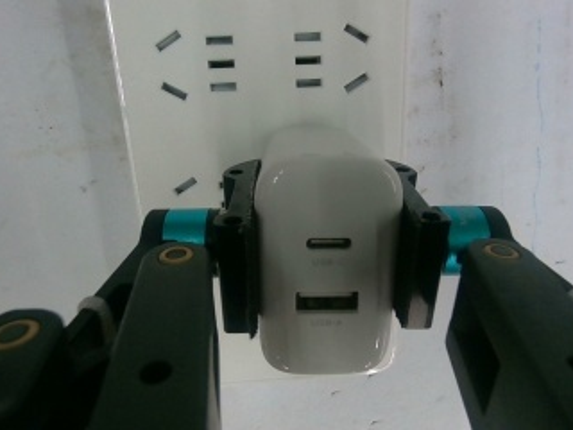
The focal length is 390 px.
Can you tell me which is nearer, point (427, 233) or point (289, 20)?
point (427, 233)

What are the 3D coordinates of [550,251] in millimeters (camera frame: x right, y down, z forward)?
(116, 16, 170)

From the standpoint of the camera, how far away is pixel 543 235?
0.167 metres

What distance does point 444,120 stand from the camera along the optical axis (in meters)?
0.150

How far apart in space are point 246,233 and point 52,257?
0.113 metres

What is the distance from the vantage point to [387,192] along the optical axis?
86mm

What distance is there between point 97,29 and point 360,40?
0.294 ft

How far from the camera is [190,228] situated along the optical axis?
8.1 centimetres

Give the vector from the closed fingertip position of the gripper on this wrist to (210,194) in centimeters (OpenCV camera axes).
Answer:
(-3.2, -1.3, 0.9)

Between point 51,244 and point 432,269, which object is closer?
point 432,269

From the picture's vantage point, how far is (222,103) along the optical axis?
0.114m

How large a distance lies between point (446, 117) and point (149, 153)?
0.360 ft

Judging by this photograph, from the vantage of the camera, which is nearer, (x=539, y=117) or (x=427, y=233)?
(x=427, y=233)

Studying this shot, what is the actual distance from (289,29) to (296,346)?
0.282ft

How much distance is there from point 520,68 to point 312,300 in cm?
12.5

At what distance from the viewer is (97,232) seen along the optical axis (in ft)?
0.499

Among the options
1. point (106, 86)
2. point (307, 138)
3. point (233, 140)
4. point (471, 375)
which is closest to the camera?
point (471, 375)

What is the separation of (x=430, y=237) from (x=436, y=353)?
0.414 ft

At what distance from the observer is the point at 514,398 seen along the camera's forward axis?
0.055m

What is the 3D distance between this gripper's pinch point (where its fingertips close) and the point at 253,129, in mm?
37

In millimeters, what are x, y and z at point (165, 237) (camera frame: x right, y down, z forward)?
(-25, 5, 80)

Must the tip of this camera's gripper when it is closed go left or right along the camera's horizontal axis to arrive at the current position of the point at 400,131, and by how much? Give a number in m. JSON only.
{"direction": "right", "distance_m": 0.027}

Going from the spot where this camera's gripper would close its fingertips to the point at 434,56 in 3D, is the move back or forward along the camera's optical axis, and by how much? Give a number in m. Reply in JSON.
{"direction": "forward", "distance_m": 0.030}

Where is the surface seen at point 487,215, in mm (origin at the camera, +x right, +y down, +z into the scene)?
(42, 0, 80)

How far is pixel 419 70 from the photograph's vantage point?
0.472 ft

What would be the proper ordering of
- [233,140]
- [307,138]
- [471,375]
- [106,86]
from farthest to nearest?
[106,86] → [233,140] → [307,138] → [471,375]

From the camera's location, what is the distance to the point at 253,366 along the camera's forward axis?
13.4 centimetres
